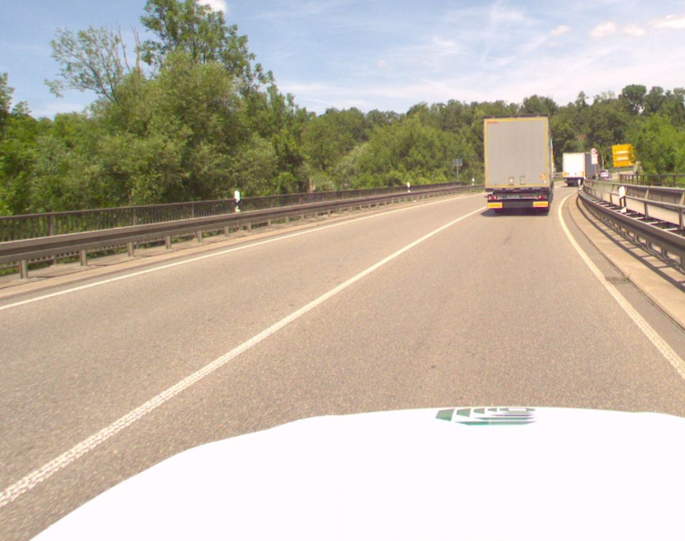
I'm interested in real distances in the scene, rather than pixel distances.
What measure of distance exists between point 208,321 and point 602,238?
9486 millimetres

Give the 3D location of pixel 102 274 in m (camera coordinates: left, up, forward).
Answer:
(3.82, 0.01, 11.43)

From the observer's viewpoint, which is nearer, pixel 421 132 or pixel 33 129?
pixel 33 129

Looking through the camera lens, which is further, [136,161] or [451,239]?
[136,161]

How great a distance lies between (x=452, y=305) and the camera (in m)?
7.48

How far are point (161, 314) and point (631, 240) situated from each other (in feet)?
30.6

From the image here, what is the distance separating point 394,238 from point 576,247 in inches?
195

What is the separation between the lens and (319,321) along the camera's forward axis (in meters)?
7.04

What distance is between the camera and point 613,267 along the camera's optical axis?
31.5ft

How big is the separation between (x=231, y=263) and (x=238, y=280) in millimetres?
2258

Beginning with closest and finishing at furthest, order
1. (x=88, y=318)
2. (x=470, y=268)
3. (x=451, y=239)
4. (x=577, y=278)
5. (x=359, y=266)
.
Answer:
(x=88, y=318), (x=577, y=278), (x=470, y=268), (x=359, y=266), (x=451, y=239)

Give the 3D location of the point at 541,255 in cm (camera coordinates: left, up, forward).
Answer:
(-386, 24, 1147)

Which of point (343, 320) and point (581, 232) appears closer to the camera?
point (343, 320)

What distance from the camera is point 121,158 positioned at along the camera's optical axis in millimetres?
25306

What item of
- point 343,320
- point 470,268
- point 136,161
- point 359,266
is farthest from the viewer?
point 136,161

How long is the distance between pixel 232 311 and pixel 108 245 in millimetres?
5515

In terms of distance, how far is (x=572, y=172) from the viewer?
2591 inches

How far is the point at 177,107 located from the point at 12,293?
60.2 ft

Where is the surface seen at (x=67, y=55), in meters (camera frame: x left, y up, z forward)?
(9.97, 8.03, 24.67)

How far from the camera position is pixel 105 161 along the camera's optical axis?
962 inches

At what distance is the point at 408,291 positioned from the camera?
8535 mm

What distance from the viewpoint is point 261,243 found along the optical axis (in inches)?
629

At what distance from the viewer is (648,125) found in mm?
49795
